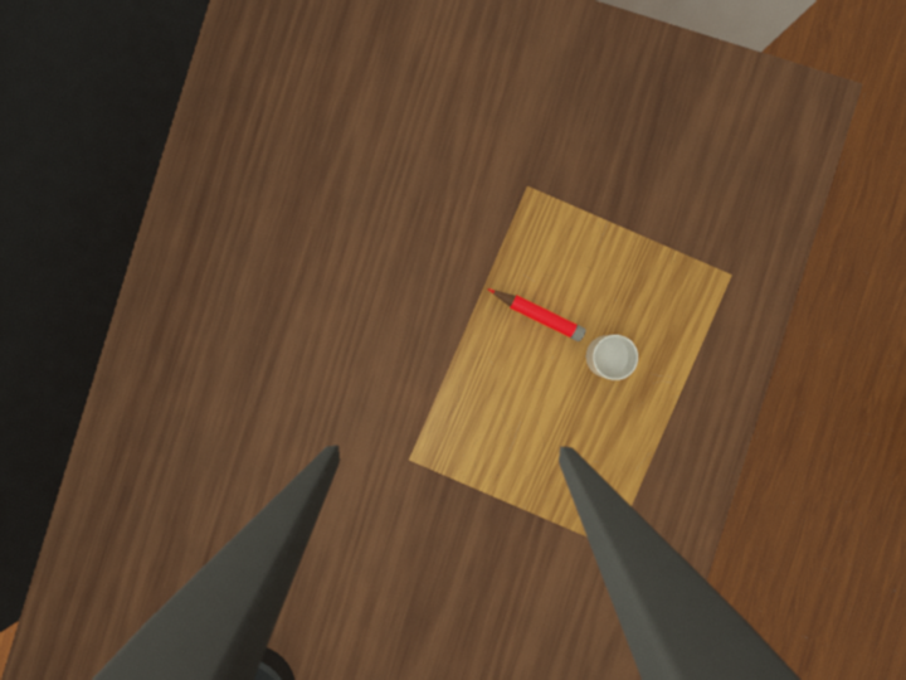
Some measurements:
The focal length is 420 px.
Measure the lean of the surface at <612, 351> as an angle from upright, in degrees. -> 90
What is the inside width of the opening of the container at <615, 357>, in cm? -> 3.9
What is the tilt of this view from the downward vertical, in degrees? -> 0
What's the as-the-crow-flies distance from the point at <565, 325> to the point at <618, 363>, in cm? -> 6.6
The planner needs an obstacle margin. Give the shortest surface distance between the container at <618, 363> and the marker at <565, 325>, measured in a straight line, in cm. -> 1.2
